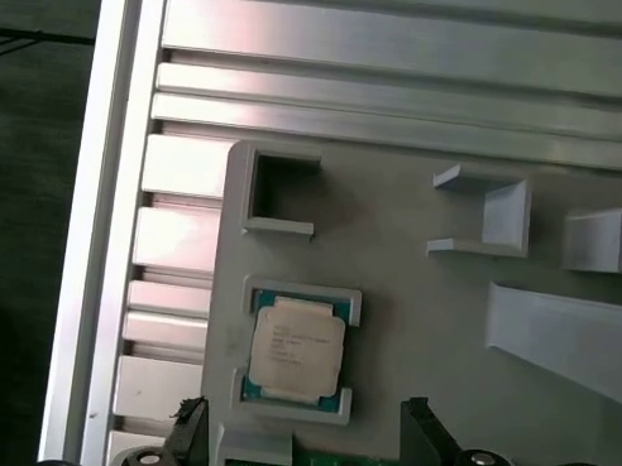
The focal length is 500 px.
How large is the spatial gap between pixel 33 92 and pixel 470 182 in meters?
1.15

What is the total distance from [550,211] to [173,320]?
0.670 ft

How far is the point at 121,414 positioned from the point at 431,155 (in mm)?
214

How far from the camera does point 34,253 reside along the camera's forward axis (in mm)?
1075

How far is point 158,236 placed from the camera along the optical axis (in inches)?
10.39

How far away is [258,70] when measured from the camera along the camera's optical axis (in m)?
0.27

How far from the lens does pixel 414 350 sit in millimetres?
261

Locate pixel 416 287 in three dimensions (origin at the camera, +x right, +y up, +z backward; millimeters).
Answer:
(53, -28, -262)

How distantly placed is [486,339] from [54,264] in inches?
41.17

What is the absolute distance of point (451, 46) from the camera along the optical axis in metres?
0.27

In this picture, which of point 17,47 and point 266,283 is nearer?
point 266,283

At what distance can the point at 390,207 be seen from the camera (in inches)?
10.35

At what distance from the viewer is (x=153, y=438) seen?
0.26 metres

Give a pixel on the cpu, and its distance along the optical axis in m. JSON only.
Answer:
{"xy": [298, 346], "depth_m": 0.243}

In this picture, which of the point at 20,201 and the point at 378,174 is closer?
the point at 378,174

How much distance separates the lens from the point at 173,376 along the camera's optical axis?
26.1 centimetres

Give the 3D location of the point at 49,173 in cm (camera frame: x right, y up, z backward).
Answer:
(-59.0, 13.4, -108.6)
